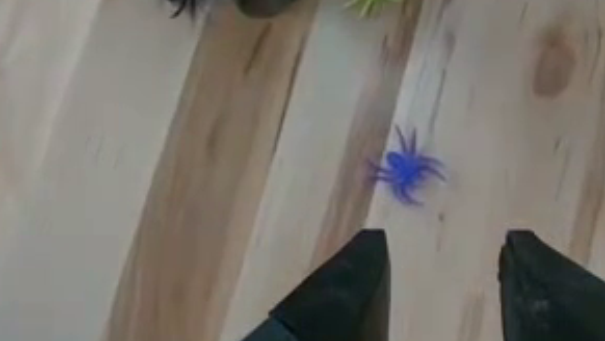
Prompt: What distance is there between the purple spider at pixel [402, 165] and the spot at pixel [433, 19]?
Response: 6.8 centimeters

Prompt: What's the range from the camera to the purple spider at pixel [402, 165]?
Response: 28.5 centimeters

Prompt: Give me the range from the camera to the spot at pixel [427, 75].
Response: 29.1 centimeters

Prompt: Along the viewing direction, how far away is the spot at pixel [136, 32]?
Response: 29.2 centimeters

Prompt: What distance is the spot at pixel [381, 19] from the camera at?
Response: 29.5 centimeters

